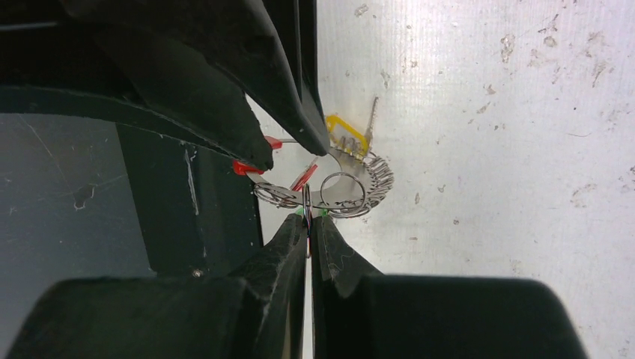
Need depth of point 108,309 from the camera. (in centimetres) 3.2 centimeters
Estimate the camera's range to point 570,212. (in centimetres) 29.6 centimeters
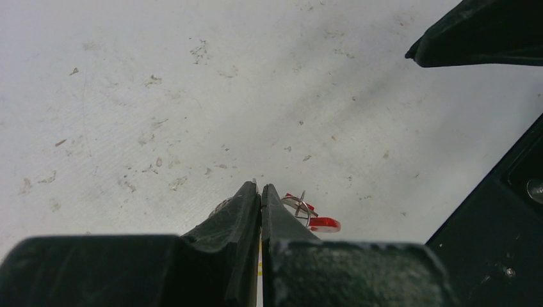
Need depth of point 345,165 from the camera. (in centimetres) 32.2 centimeters
Estimate the camera's range to point 39,111. (in centimetres) 31.4 centimeters
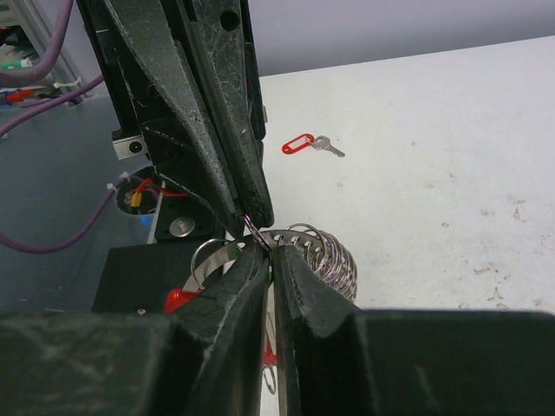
Need depth of point 55,293 from the camera. (in centimetres) 40.8 centimeters
Estimate the camera's range to point 218,145. (in centimetres) 13.3 centimeters
